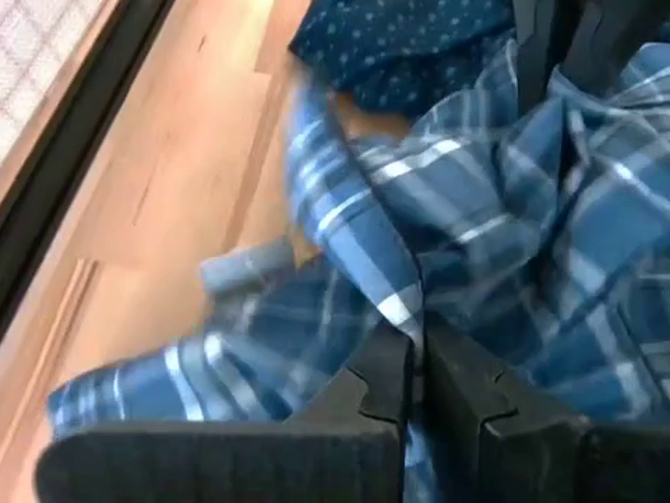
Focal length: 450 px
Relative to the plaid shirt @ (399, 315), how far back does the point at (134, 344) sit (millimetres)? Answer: 137 mm.
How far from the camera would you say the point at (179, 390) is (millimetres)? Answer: 158 mm.
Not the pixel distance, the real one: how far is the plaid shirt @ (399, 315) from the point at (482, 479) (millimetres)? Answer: 41 mm.
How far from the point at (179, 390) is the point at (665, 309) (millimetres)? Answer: 158 mm.
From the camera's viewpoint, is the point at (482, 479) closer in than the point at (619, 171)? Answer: Yes.
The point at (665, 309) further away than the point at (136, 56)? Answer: No.
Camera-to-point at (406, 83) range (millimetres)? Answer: 277 mm.
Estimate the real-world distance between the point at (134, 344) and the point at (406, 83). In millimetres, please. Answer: 213 mm.
